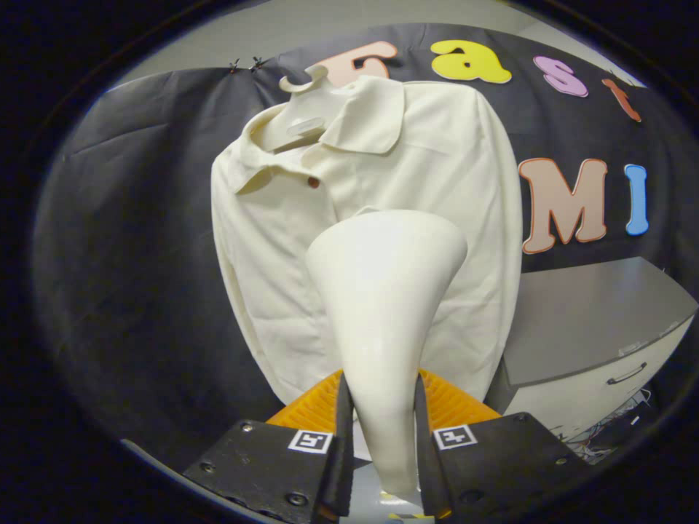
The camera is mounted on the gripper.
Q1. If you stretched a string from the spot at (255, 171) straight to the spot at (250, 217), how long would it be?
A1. Around 7.5 centimeters, point to point.

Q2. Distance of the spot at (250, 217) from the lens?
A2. The depth is 30.7 centimeters.

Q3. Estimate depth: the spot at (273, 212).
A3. Roughly 29.3 centimeters.

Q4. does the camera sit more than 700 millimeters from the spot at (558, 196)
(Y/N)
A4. N

